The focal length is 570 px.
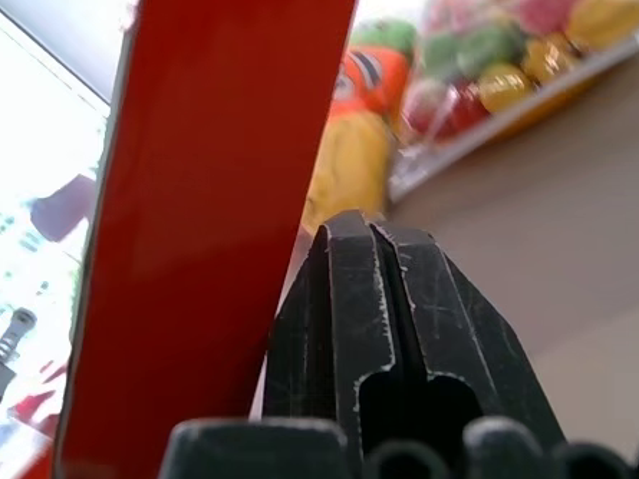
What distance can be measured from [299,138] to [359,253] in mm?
18

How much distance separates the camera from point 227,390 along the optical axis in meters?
0.080

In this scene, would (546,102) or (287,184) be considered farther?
(546,102)

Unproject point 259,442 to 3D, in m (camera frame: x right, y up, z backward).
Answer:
(-0.006, -0.020, -0.058)

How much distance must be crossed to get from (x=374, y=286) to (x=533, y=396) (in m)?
0.022

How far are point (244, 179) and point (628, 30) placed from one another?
24.9 centimetres

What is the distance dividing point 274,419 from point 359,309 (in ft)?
0.054

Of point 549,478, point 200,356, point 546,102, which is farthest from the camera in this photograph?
point 546,102

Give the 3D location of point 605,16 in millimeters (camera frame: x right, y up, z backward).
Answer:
(134, 105, -257)

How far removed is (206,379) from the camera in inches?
3.11

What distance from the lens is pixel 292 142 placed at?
0.075 meters

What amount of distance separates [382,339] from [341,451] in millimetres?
13

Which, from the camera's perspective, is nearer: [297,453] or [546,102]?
[297,453]

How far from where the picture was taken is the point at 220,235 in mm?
74

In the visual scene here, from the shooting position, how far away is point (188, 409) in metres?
0.081

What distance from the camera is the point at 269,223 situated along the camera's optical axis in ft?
0.246

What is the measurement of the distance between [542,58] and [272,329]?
25.3 centimetres

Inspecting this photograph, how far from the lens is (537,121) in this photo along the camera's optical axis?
28.2 centimetres

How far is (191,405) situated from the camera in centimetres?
8.1

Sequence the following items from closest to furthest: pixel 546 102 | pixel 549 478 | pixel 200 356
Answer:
pixel 549 478, pixel 200 356, pixel 546 102

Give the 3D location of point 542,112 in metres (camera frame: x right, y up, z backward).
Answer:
(0.112, 0.064, -0.281)

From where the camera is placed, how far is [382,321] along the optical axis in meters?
0.067

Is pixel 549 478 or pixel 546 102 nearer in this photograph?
pixel 549 478
